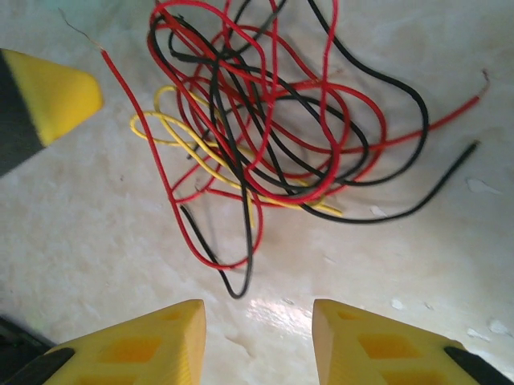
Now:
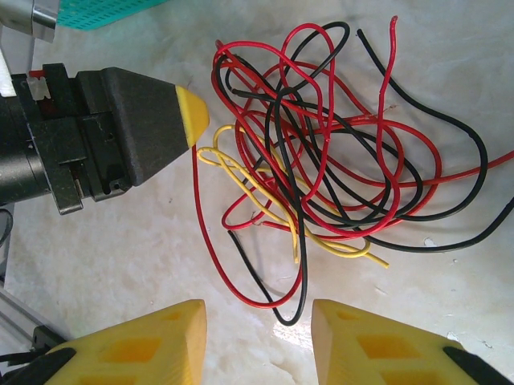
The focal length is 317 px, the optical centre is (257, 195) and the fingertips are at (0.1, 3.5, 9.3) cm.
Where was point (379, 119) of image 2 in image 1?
[323, 81]
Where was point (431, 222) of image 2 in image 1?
[376, 187]
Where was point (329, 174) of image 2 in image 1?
[276, 142]
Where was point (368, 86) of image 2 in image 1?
[315, 49]
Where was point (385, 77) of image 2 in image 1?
[329, 38]
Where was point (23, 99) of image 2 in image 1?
out of view
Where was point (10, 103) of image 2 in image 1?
out of view
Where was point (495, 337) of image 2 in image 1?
[435, 298]
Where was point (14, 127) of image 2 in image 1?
out of view
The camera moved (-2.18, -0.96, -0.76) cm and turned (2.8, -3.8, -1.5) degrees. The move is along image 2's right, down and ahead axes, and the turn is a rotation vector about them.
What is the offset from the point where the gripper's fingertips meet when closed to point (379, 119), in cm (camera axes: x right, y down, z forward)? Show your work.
Same point in image 1: (323, 81)
Lens distortion: small
Corrected for the turn = (323, 81) rotated by (-2.8, 3.8, 1.5) degrees = (347, 99)
Disparity in x = 347 - 379 = -32 px
Pixels from centre = 347 - 257 = 90 px
Depth = (focal length × move right - pixels from centre × move ahead) / disparity = (317 × (-2.18) - 90 × (-0.76)) / (-32) = (-691.06 - (-68.4)) / (-32) = -622.66 / (-32) = 19.5 cm
Right of the camera ≈ 7.6 cm
Down from the camera ≈ -4.8 cm
Offset = (right, down, depth) - fingertips = (7.6, -4.8, 19.5) - (0.1, 3.5, 9.3) = (7.5, -8.3, 10.2) cm
Between the fingers? no
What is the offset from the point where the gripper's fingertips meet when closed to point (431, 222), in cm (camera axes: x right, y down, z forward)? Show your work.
Same point in image 1: (376, 187)
Lens distortion: small
Corrected for the turn = (376, 187) rotated by (-2.8, 3.8, 1.5) degrees = (401, 206)
Disparity in x = 401 - 431 = -30 px
Pixels from centre = 401 - 257 = 144 px
Depth = (focal length × move right - pixels from centre × move ahead) / disparity = (317 × (-2.18) - 144 × (-0.76)) / (-30) = (-691.06 - (-109.44)) / (-30) = -581.62 / (-30) = 19.4 cm
Right of the camera ≈ 10.8 cm
Down from the camera ≈ 1.6 cm
Offset = (right, down, depth) - fingertips = (10.8, 1.6, 19.4) - (0.1, 3.5, 9.3) = (10.7, -1.9, 10.1) cm
Between the fingers? no
